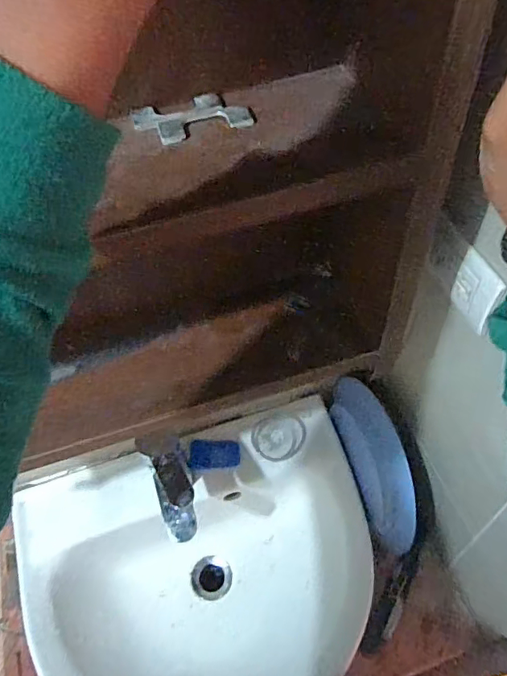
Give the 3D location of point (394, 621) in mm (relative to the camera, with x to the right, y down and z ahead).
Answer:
(180, 362, 656)

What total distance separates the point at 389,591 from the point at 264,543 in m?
0.19

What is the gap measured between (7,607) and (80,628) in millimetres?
127

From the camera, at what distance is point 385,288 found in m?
0.53

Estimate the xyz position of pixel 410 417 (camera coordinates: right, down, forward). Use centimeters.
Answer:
(20.8, 10.5, 68.3)

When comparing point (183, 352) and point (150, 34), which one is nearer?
point (150, 34)

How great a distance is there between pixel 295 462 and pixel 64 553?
0.34 m

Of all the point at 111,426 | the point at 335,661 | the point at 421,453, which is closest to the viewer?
the point at 111,426

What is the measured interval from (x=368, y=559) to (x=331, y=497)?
3.72 inches

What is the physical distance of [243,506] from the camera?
2.576 ft

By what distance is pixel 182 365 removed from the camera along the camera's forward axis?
49.1cm

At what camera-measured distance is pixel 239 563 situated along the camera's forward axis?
0.76m

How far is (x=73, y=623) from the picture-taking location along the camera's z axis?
2.161ft

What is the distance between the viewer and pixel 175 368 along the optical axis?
19.26 inches

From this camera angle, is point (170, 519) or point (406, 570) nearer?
point (170, 519)

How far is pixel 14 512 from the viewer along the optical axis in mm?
693

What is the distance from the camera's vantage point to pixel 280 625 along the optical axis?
0.69 metres

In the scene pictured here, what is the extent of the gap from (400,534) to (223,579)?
27.6 cm

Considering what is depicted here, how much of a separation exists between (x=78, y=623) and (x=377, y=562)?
0.39 m

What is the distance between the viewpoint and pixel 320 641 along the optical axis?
2.081ft

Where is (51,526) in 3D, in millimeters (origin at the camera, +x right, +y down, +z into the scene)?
(-275, 257, 701)

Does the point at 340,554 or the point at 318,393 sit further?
the point at 318,393

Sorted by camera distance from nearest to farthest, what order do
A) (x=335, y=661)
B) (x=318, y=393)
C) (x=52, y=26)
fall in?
(x=52, y=26), (x=335, y=661), (x=318, y=393)
